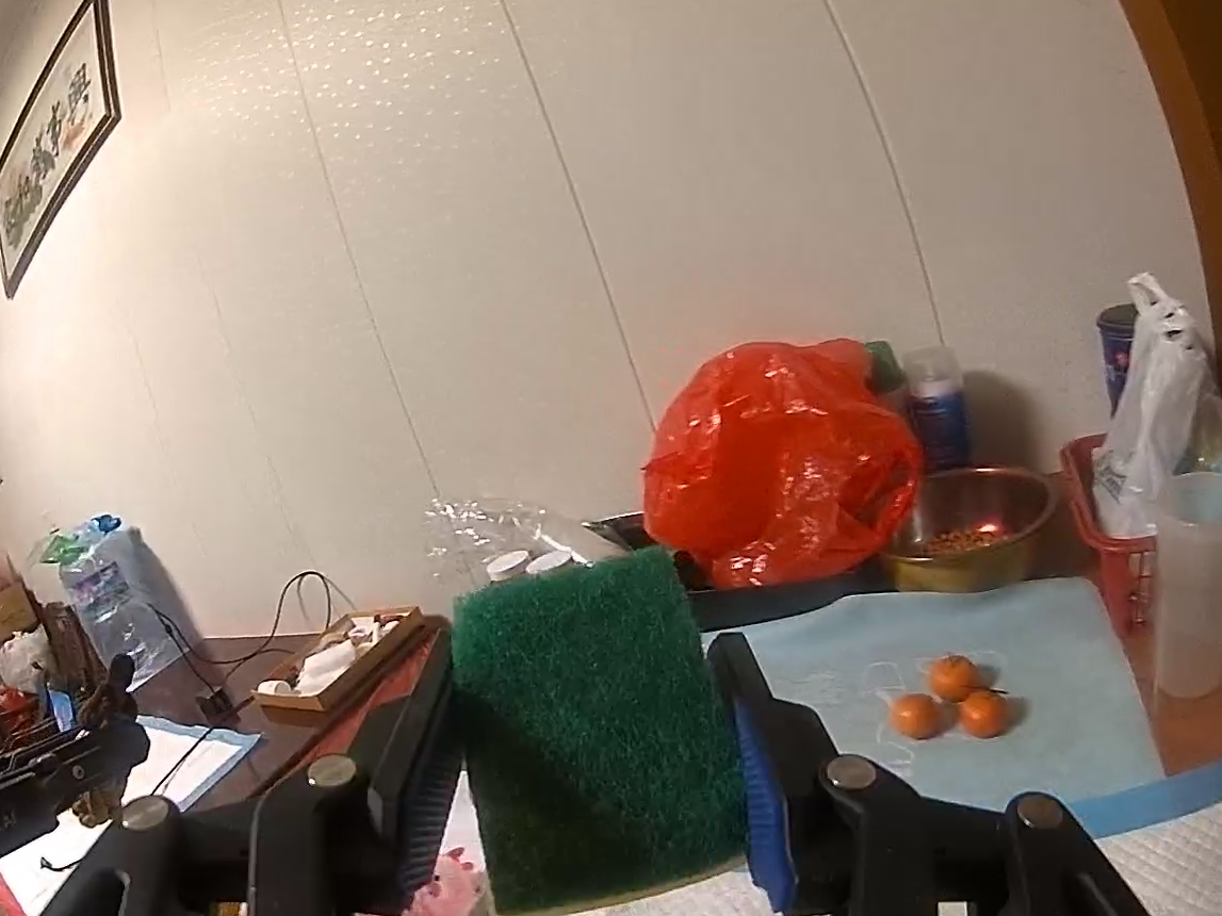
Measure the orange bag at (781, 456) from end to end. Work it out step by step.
True span ~ 21.9 cm
Edge pixels: (777, 343), (786, 580)
Span in pixels = sqrt((786 - 777)**2 + (580 - 343)**2) = 237 px
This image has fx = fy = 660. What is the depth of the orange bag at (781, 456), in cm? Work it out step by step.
Distance from the camera = focal length * true span / span in pixels = 660 * 21.9 / 237 = 61.0 cm
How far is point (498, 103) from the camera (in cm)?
78.6
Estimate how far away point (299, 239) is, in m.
0.986
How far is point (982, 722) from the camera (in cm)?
36.4
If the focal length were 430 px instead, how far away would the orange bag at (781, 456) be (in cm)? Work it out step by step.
Distance from the camera = focal length * true span / span in pixels = 430 * 21.9 / 237 = 39.7 cm
